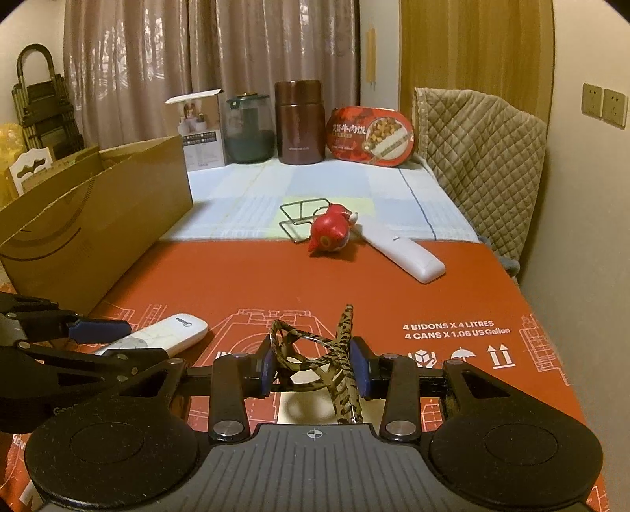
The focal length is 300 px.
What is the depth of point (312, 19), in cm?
105.7
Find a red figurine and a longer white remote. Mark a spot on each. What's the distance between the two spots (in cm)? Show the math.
Red figurine: at (331, 228), depth ≈ 32.0 cm
Longer white remote: at (403, 251), depth ≈ 31.5 cm
Offset in the image plane ≈ 8.4 cm
Depth offset = 32.0 − 31.5 = 0.5 cm
Total distance = √(offset in the image plane² + depth offset²) = √(8.4² + 0.5²) = 8.4 cm
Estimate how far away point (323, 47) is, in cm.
117.6
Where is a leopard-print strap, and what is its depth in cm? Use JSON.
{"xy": [338, 379], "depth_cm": 12.3}
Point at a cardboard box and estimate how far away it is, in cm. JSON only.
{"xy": [79, 228], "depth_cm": 23.4}
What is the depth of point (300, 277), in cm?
31.1
